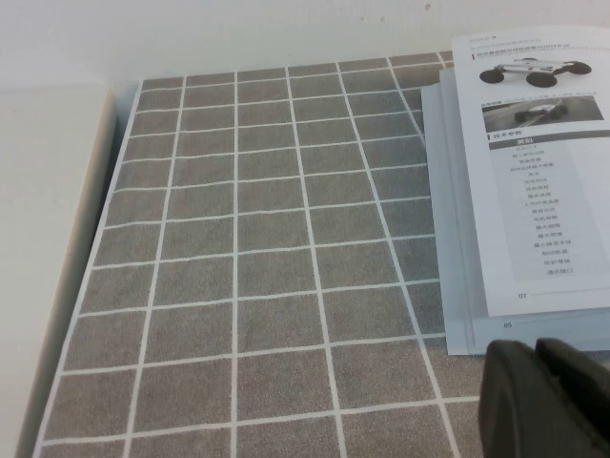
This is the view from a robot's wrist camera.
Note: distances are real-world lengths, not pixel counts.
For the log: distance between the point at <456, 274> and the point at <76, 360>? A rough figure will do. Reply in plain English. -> 227 mm
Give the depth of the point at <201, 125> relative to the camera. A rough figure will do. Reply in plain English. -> Its depth is about 515 mm.
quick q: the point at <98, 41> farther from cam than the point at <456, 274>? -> yep
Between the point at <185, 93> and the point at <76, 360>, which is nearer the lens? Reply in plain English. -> That's the point at <76, 360>.
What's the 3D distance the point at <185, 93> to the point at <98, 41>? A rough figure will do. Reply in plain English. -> Approximately 96 mm.
